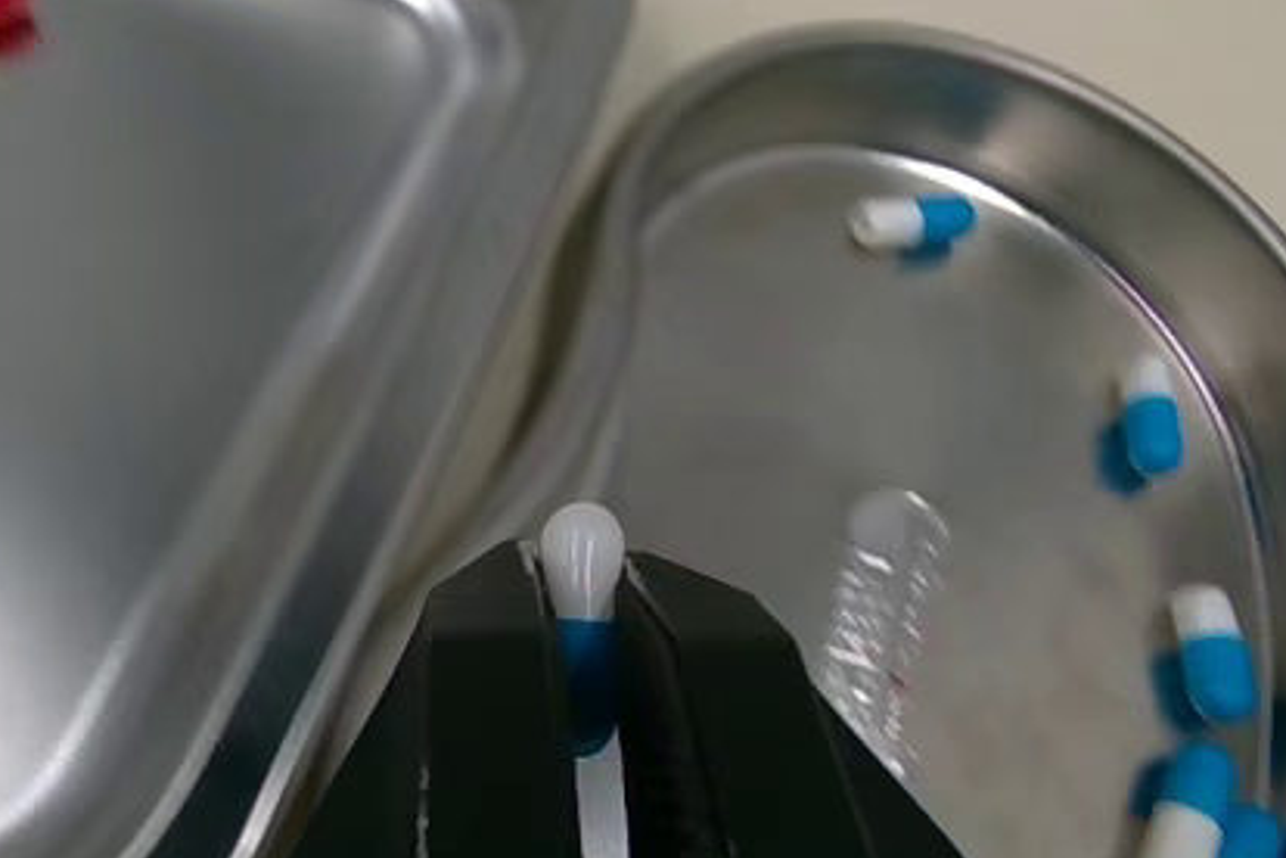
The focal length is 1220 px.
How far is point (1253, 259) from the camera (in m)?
0.175
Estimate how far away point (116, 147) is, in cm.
18.4
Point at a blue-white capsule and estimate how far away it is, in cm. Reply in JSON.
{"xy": [1216, 660], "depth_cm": 15.8}
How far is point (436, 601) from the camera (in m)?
0.090
